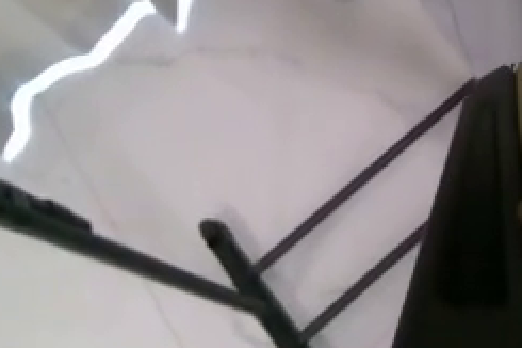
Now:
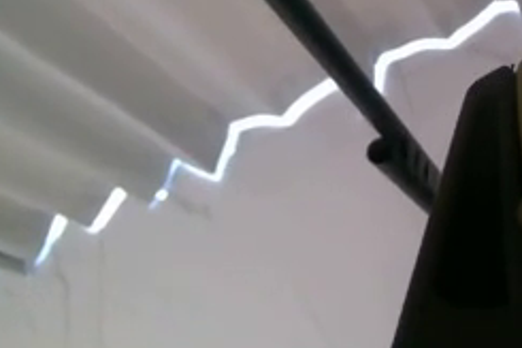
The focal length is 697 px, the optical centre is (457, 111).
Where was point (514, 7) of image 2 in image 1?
[150, 6]
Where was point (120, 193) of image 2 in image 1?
out of view
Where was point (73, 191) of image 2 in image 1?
out of view
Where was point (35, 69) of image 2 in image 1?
out of view
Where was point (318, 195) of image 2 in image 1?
out of view
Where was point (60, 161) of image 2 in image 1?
out of view
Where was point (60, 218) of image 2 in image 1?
out of view
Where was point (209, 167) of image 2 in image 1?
out of view
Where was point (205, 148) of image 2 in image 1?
out of view
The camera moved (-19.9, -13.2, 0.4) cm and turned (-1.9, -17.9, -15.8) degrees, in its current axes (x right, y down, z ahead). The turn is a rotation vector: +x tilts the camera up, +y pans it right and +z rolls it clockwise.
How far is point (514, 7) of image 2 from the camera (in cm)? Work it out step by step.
In image 1: (150, 6)
Lens distortion: small
With the camera's turn undone = (150, 6) rotated by (1.9, 17.9, 15.8) degrees = (421, -55)
Shift in x = 421 - 514 = -93 px
Pixels from centre = 421 - 457 = -36 px
Depth = (focal length · move right - pixels from centre · move ahead) / shift = (697 · (-19.9) - (-36) · 0.4) / (-93) = (-13870.3 - (-14.4)) / (-93) = -13855.9 / (-93) = 149.0 cm
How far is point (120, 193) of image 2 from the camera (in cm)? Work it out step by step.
In image 1: out of view, so can't triangulate
Depth ≈ 158.0 cm
